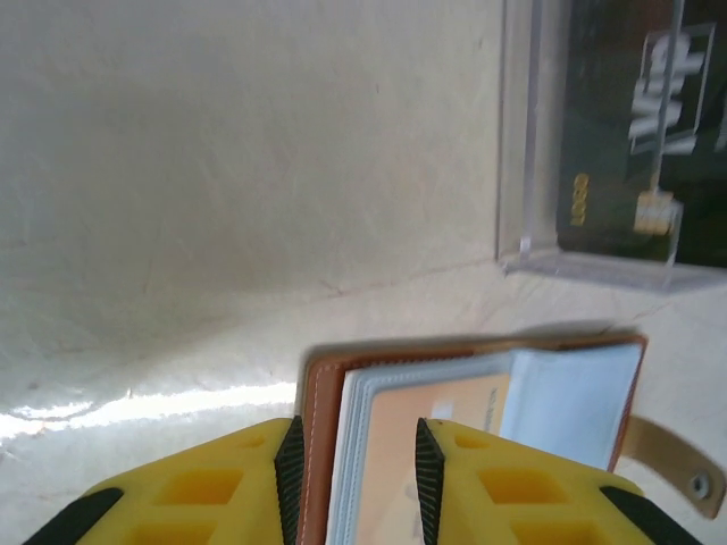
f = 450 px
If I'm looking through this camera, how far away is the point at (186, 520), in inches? About 2.2 in.
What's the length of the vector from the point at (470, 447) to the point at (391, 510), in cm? About 8.4 cm.
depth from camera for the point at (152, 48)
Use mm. About 94 mm.
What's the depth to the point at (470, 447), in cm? About 7.4 cm.
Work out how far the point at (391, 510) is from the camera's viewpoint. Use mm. About 143 mm.
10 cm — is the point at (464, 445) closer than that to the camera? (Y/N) Y.
